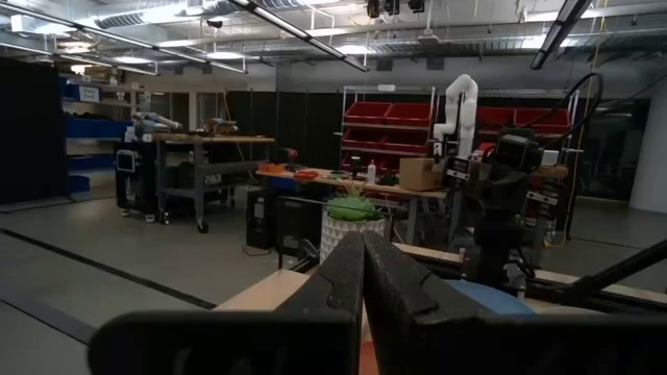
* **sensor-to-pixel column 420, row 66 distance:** 5.13 m
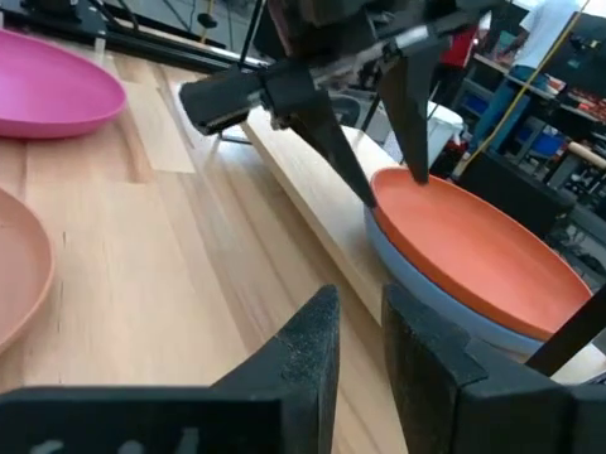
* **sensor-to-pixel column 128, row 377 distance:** 0.21 m
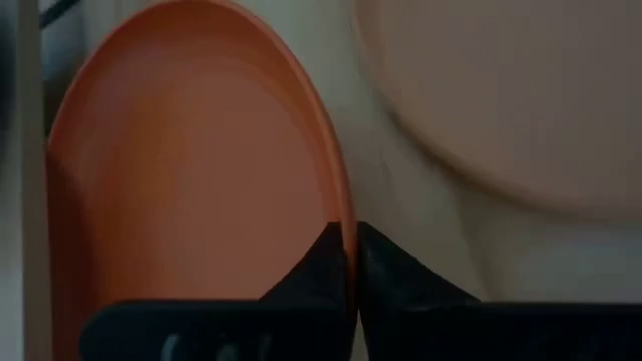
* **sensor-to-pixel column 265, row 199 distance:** 0.13 m
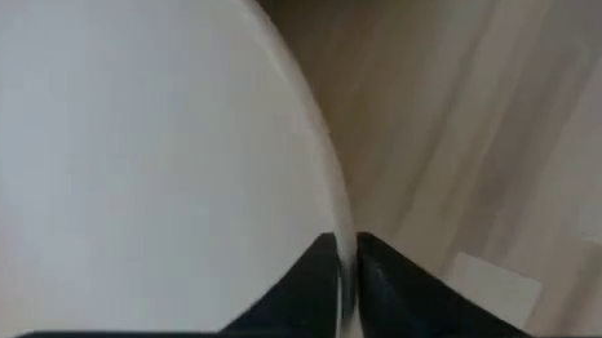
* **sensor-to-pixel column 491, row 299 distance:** 0.18 m
